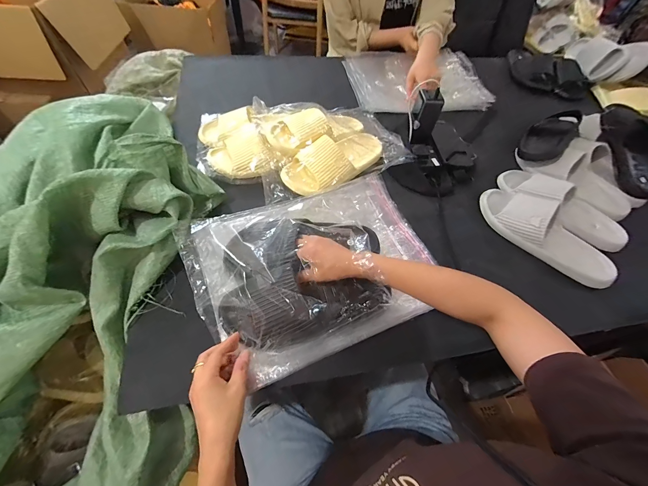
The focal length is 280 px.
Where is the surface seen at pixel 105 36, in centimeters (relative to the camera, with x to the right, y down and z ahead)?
(-121.5, -114.6, 156.0)

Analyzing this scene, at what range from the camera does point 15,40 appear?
140.7 cm

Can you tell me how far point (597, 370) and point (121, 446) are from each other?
0.646 metres

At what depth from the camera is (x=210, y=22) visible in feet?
6.663

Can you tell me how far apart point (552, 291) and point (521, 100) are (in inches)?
33.64

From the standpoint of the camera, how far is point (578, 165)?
68.8cm

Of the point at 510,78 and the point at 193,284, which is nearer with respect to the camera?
the point at 193,284

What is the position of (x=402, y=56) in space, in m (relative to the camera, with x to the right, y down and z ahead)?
(0.270, -0.641, 0.966)

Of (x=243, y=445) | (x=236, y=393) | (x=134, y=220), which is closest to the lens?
(x=236, y=393)

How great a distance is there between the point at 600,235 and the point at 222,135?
851 mm

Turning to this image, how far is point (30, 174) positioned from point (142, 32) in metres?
2.184

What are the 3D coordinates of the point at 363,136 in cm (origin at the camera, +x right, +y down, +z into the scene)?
(9.1, -25.0, 65.5)

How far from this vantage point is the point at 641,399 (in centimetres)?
92.6

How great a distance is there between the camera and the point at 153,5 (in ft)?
6.351

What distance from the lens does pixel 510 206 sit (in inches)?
23.27

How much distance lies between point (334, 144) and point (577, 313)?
0.586 m

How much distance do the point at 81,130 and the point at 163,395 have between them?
1.704ft

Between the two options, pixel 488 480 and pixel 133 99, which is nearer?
pixel 488 480

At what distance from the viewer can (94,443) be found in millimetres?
474

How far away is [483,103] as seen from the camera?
86.2 centimetres

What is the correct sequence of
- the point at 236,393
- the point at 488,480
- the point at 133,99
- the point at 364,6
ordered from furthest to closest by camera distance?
1. the point at 364,6
2. the point at 133,99
3. the point at 236,393
4. the point at 488,480

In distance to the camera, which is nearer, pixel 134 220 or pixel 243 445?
pixel 134 220

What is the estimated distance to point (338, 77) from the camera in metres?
0.894
